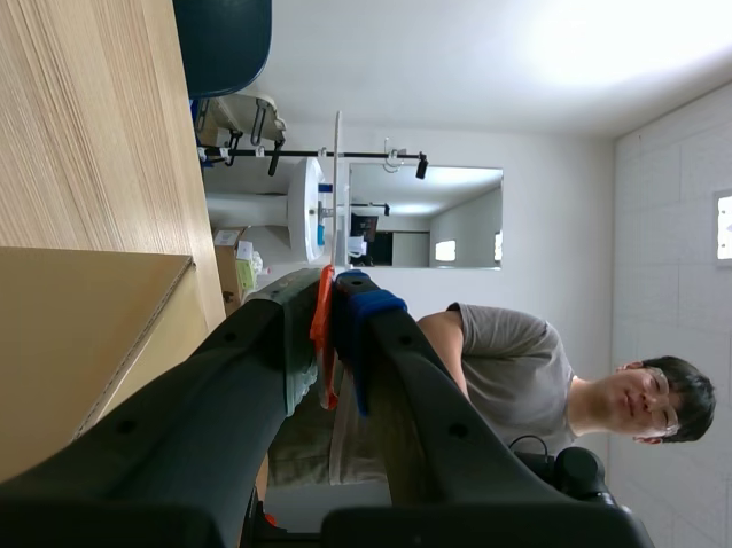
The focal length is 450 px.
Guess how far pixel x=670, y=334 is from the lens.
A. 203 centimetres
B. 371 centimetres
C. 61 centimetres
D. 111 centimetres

A.

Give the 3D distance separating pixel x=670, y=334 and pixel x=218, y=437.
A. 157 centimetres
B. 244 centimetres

B.

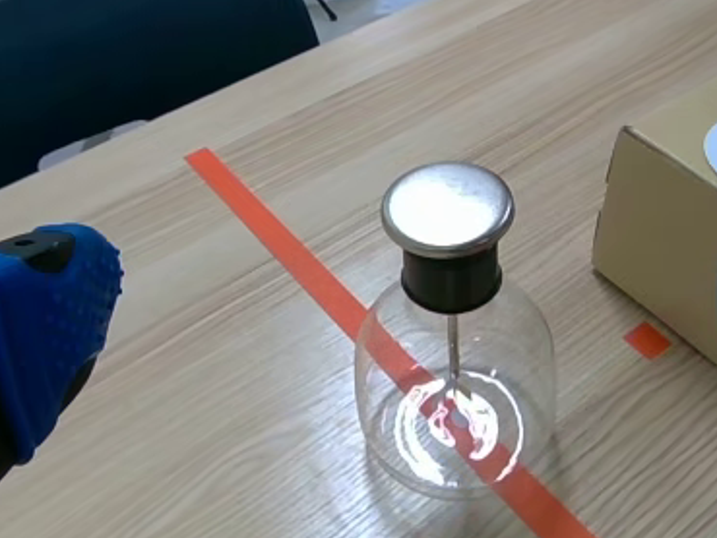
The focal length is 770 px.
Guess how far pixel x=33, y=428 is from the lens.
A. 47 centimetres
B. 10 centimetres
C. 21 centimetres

B.

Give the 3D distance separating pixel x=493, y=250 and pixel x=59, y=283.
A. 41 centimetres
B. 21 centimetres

B.

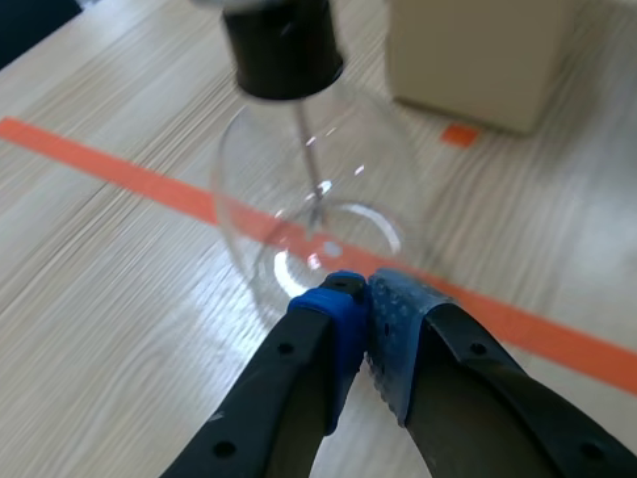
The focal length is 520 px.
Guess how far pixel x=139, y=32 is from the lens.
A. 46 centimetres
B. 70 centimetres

A.

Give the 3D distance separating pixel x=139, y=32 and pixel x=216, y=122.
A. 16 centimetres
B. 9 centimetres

A.

